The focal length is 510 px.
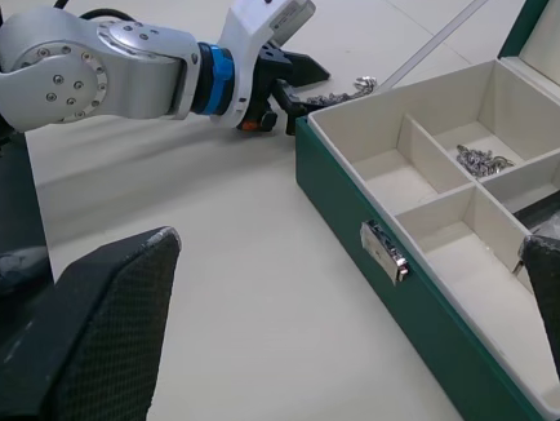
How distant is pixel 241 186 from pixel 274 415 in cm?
16.6

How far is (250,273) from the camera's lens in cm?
31.7

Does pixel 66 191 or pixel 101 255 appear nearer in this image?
pixel 101 255

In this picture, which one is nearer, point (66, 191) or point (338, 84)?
point (66, 191)

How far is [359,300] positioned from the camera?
301mm

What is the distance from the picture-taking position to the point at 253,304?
0.993 feet

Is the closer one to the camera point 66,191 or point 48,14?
point 48,14

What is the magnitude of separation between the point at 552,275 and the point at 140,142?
359 mm

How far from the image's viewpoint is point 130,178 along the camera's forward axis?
0.38 metres

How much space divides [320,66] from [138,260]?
0.39 metres

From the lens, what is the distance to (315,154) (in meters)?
0.32

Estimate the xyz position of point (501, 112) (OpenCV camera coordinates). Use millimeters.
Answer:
(171, -75, 379)

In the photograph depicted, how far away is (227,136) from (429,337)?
228mm

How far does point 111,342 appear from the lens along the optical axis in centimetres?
7.1

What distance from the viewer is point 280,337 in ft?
0.94

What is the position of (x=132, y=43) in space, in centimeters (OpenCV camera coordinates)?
(-9.0, -10.3, 31.6)

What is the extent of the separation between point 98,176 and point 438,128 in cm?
26.0

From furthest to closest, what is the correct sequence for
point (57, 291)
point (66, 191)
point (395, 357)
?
point (66, 191)
point (395, 357)
point (57, 291)

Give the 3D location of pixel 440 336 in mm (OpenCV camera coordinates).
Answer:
(79, 62, 245)

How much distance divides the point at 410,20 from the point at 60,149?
366mm

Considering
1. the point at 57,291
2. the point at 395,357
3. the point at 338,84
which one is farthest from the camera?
the point at 338,84

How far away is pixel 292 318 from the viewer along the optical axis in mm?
295

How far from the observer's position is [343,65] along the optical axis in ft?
1.55
